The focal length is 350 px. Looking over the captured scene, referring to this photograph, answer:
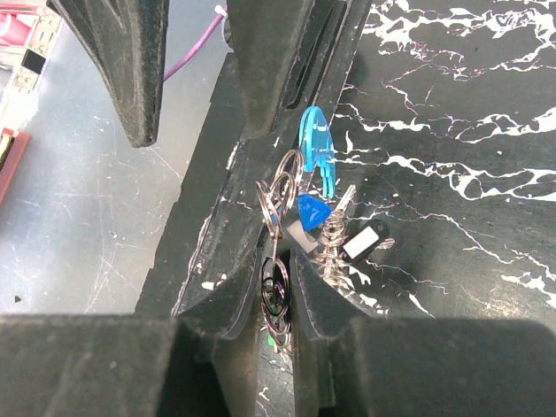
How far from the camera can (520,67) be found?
28.1 centimetres

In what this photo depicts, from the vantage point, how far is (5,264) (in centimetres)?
51.7

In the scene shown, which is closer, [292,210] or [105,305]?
[292,210]

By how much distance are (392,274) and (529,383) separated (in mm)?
274

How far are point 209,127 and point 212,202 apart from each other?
9.1 centimetres

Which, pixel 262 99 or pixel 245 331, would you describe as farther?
pixel 262 99

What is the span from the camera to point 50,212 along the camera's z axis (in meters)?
0.496

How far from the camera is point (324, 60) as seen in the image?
0.356 metres

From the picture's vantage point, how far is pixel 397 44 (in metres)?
0.329

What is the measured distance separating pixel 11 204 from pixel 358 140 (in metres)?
0.540

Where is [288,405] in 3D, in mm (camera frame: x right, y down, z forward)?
(9, 174, 303)

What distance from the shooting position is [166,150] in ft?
1.394

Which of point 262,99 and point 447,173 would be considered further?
point 447,173

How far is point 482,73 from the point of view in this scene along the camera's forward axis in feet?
0.957

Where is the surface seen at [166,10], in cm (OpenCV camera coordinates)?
(-3.1, -5.4, 9.5)

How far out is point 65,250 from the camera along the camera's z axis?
18.33 inches

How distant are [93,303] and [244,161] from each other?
0.258m

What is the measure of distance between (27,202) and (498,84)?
62.2cm

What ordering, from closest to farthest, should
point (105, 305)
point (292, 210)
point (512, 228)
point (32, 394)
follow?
point (32, 394), point (292, 210), point (512, 228), point (105, 305)

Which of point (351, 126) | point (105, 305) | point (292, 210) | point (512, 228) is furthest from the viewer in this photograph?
point (105, 305)

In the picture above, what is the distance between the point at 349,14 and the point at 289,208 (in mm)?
301

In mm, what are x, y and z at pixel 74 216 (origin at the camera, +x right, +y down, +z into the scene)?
(-278, 11, 473)

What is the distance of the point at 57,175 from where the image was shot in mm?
508
